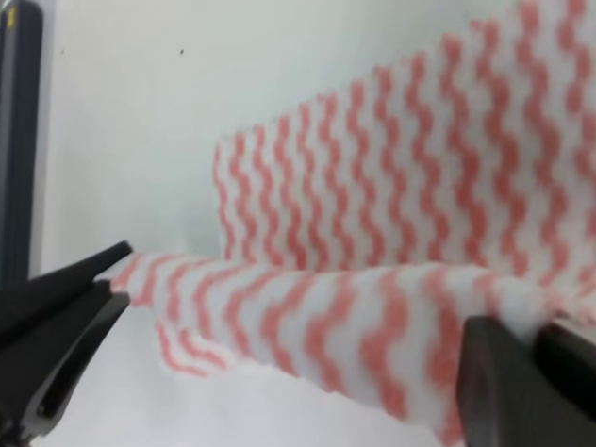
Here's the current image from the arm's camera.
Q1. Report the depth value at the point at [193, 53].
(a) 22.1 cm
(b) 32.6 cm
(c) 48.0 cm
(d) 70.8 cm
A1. b

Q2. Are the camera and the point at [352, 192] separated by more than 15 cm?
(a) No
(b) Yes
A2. b

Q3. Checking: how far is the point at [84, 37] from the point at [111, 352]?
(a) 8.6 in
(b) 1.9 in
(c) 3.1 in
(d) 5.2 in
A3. a

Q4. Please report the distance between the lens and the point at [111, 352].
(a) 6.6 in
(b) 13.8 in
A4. b

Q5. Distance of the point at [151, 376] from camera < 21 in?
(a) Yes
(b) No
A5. a

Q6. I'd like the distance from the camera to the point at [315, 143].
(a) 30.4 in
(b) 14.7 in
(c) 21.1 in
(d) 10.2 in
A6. d

